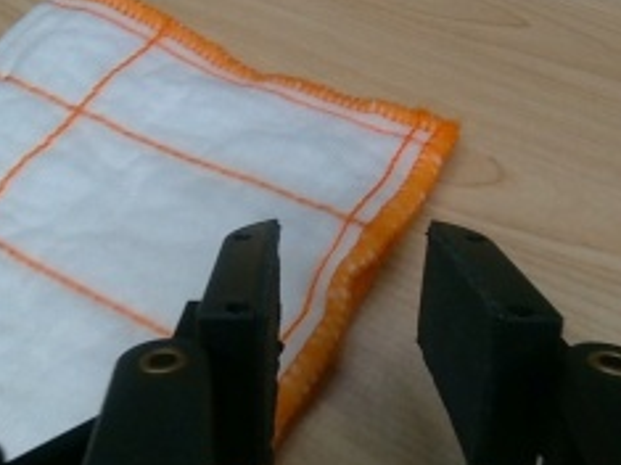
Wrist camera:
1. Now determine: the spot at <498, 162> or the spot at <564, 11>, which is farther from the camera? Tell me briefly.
The spot at <564, 11> is further.
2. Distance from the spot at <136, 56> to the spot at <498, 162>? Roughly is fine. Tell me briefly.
Approximately 11 cm.
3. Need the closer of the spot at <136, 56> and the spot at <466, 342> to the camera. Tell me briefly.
I'd say the spot at <466, 342>.
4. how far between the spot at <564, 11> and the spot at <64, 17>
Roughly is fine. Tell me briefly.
Best guess: 16 cm.
